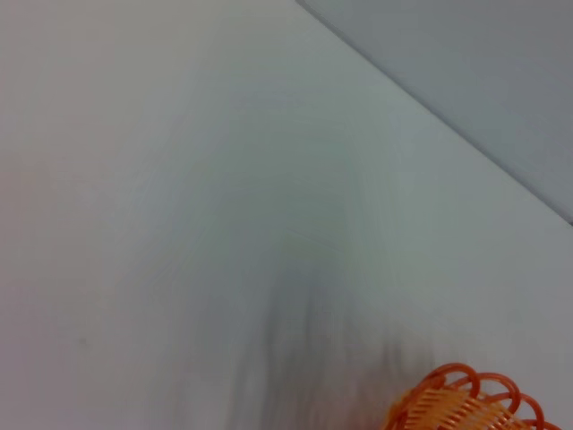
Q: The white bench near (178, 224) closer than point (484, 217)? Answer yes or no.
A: Yes
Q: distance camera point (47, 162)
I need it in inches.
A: 7.6 in
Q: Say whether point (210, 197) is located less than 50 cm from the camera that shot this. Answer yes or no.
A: Yes
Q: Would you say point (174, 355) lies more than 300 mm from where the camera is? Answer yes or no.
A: No
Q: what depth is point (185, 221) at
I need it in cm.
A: 22.3 cm
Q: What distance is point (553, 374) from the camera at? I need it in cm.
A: 38.7 cm
